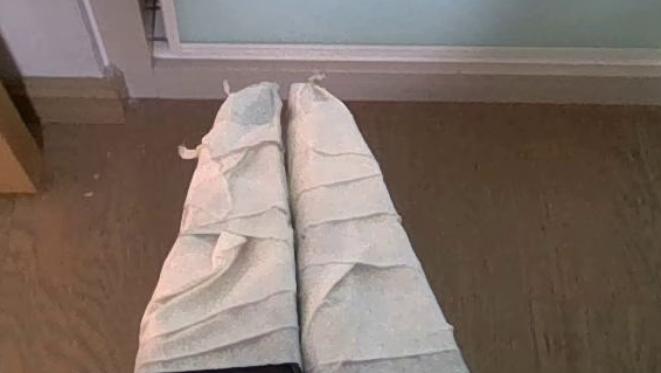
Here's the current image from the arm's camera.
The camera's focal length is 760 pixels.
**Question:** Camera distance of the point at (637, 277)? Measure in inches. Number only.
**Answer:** 32.9

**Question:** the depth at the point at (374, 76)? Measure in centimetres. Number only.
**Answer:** 85.5

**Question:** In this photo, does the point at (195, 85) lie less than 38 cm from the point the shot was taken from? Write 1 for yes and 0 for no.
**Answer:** 0

